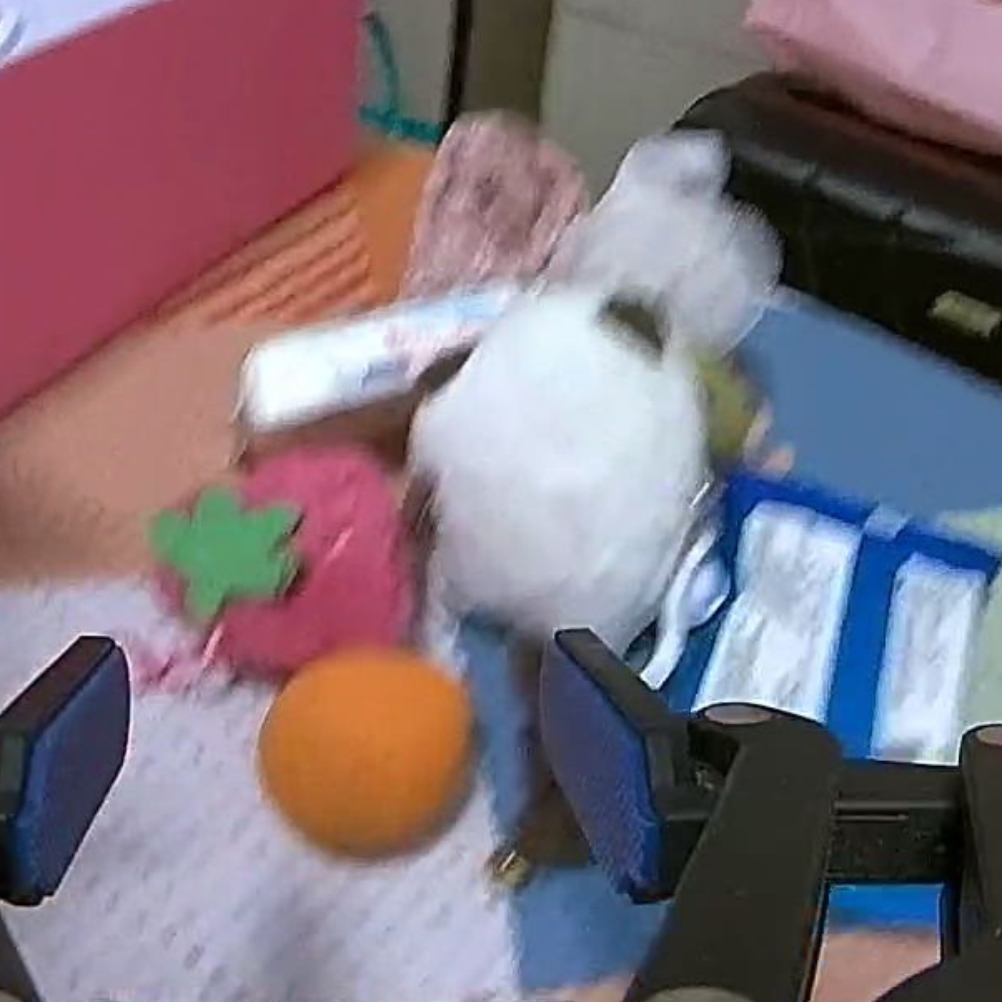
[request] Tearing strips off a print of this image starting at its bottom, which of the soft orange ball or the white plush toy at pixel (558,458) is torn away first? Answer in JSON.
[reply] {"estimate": "the soft orange ball"}
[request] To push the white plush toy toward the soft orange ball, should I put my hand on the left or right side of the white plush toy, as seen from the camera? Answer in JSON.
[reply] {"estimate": "right"}
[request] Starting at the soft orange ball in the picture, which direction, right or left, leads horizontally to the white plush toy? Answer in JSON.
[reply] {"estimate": "right"}
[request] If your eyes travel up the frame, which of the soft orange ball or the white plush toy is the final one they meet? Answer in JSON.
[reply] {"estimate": "the white plush toy"}
